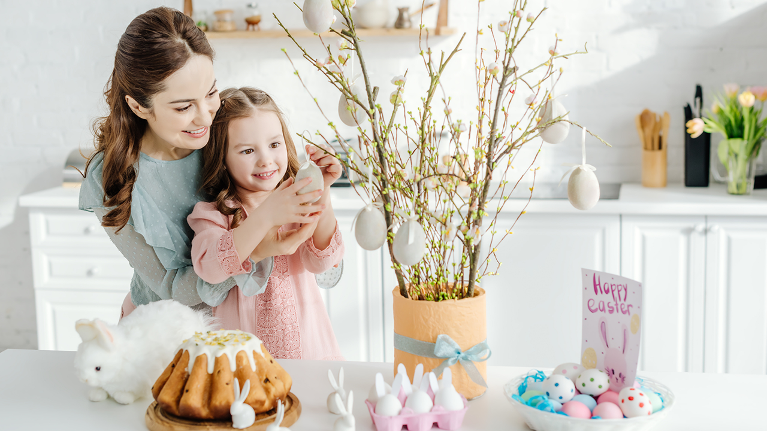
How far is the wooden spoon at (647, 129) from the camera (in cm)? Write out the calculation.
Edges: (648, 109), (648, 149)
True size parallel to the image plane ≈ 16.7 cm
Size in pixels = 149 - 109 = 40 px
Focal length ≈ 610 px
Distance = focal length * true size / size in pixels = 610 * 16.7 / 40 = 254.7 cm
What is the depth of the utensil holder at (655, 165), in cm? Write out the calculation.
Edges: (654, 150), (654, 187)
True size parallel to the image plane ≈ 15.3 cm
Size in pixels = 187 - 150 = 37 px
Distance = focal length * true size / size in pixels = 610 * 15.3 / 37 = 252.2 cm
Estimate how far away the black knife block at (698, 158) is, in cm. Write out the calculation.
Edges: (702, 132), (701, 186)
True size parallel to the image plane ≈ 21.8 cm
Size in pixels = sqrt((702 - 701)^2 + (186 - 132)^2) = 54 px
Distance = focal length * true size / size in pixels = 610 * 21.8 / 54 = 246.3 cm
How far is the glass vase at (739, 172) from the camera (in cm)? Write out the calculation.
Edges: (741, 155), (741, 194)
True size parallel to the image plane ≈ 14.5 cm
Size in pixels = 194 - 155 = 39 px
Distance = focal length * true size / size in pixels = 610 * 14.5 / 39 = 226.8 cm
